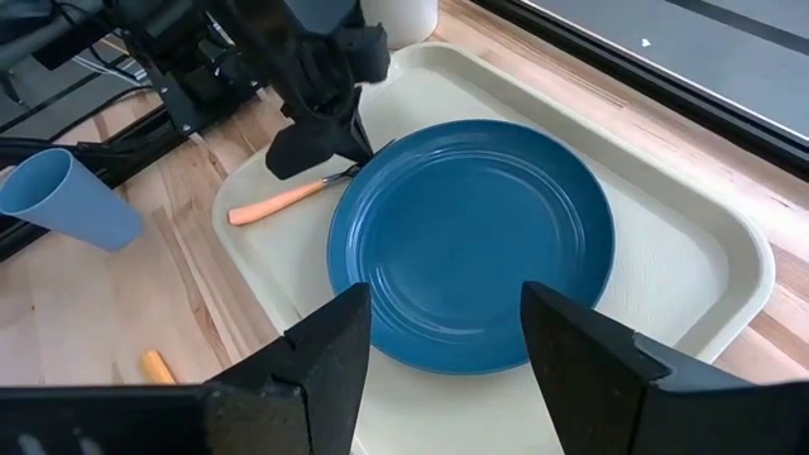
<question>To grab the plate seen at (474, 240), do I steer left or right?</question>
<answer>Pretty sure it's right.</answer>
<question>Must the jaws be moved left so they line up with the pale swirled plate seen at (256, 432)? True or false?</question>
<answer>I don't see any pale swirled plate in this image.</answer>
